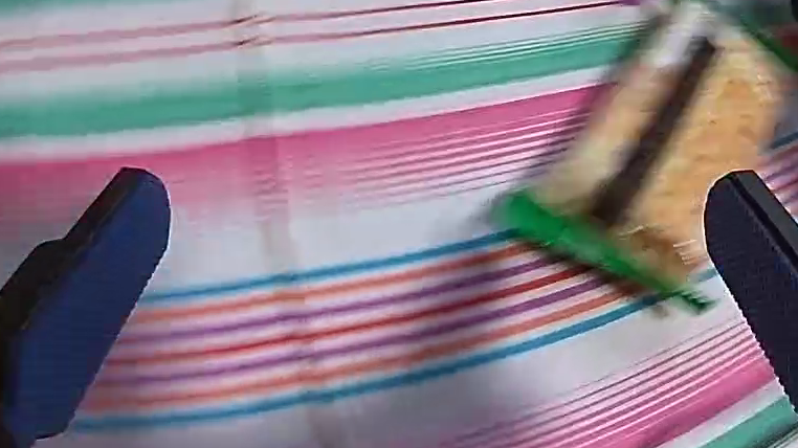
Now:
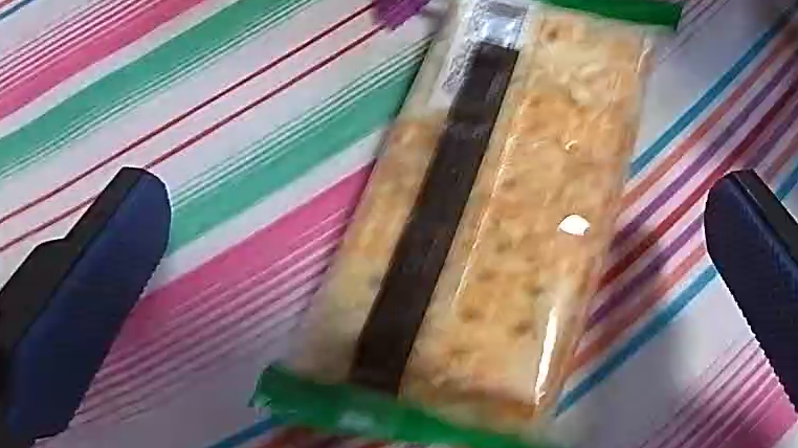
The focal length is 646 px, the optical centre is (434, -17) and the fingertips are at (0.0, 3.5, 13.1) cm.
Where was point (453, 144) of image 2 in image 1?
[681, 87]
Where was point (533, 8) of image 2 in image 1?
[735, 28]
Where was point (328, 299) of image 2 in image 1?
[577, 157]
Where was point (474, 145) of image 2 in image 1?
[686, 92]
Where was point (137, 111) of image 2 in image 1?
out of view
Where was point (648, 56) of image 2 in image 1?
[791, 85]
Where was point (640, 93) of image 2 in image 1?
[785, 103]
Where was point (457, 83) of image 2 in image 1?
[691, 52]
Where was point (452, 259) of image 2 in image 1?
[662, 154]
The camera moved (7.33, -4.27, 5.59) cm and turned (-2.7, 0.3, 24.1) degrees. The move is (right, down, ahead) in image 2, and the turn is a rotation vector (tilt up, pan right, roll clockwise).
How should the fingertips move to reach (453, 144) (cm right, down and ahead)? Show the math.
Same point in image 1: (681, 87)
Lens distortion: too large to triangulate
Estimated depth ≈ 12.9 cm
Right of the camera = (x − centre x) × depth ÷ focal length = (453 − 434) × 12.9 ÷ 646 = 0.4 cm
Down from the camera = (y − centre y) × depth ÷ focal length = (144 − (-17)) × 12.9 ÷ 646 = 3.2 cm
From the fingertips = (right, down, depth) − fingertips = (0.4, 3.2, 12.9) − (0.0, 3.5, 13.1) = (0.4, -0.3, -0.2) cm
Between the fingers? yes
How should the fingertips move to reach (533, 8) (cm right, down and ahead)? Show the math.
Same point in image 1: (735, 28)
Lens distortion: too large to triangulate
Estimated depth ≈ 14.8 cm
Right of the camera = (x − centre x) × depth ÷ focal length = (533 − 434) × 14.8 ÷ 646 = 2.3 cm
Down from the camera = (y − centre y) × depth ÷ focal length = (8 − (-17)) × 14.8 ÷ 646 = 0.6 cm
From the fingertips = (right, down, depth) − fingertips = (2.3, 0.6, 14.8) − (0.0, 3.5, 13.1) = (2.3, -2.9, 1.7) cm
Between the fingers? no
